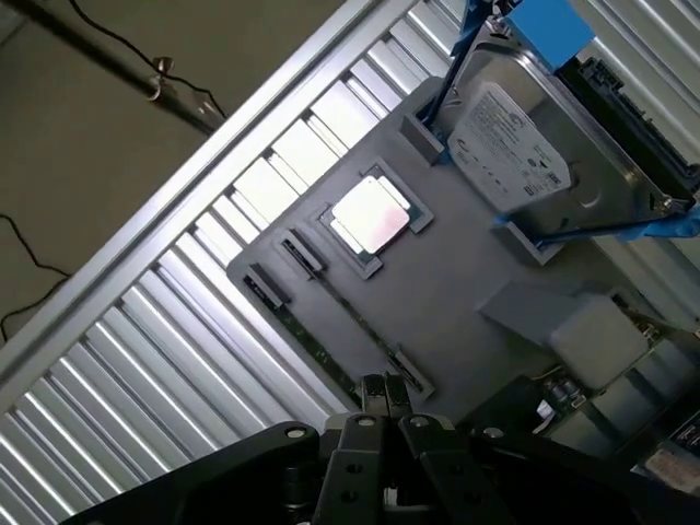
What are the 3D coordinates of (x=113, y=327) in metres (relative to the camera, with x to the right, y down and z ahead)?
(-0.178, 0.045, 0.323)

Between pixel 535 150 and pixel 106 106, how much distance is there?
1271 mm

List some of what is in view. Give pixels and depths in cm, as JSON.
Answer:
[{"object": "hard drive", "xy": [524, 141], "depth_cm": 19.4}, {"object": "silver processor", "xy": [370, 217], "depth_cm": 29.0}, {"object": "ram", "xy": [325, 335], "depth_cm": 30.7}, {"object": "grey parts holder", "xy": [458, 284], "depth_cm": 30.1}]

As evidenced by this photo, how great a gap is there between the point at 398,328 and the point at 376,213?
3.24 inches

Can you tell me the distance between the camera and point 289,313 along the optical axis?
303 mm

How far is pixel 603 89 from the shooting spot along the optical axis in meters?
0.150

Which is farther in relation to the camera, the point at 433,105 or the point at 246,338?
the point at 246,338

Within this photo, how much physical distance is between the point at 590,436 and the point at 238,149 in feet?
1.082

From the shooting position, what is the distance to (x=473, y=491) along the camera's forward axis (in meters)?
0.077

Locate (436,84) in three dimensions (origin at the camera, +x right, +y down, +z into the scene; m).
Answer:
(0.061, -0.128, 0.299)

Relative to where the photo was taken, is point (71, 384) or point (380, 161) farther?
point (71, 384)

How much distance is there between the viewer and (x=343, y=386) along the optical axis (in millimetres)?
305

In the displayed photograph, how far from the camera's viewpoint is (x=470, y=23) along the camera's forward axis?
0.543 feet

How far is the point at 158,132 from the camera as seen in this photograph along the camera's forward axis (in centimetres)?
114.0

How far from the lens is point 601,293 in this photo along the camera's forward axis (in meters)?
0.295

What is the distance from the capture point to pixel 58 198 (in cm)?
116.9

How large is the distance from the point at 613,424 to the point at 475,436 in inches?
10.57

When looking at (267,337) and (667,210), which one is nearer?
(667,210)
